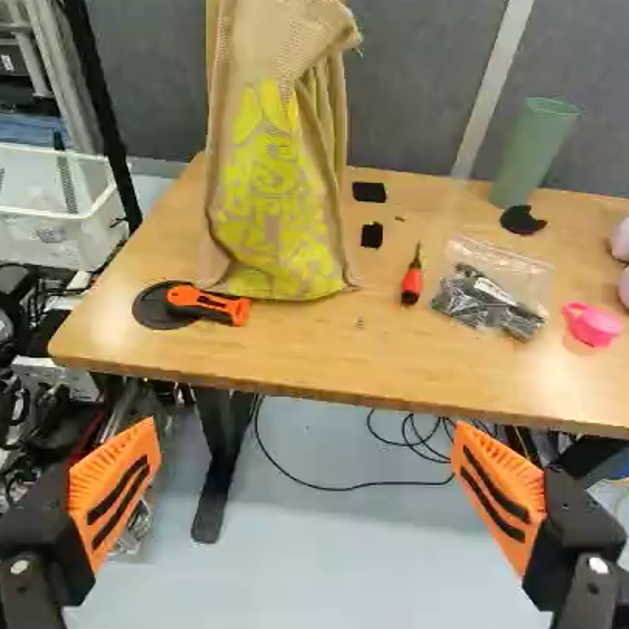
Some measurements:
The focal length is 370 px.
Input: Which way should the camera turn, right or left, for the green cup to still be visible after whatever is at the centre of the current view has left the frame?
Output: Right.
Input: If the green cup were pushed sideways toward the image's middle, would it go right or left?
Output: Left.
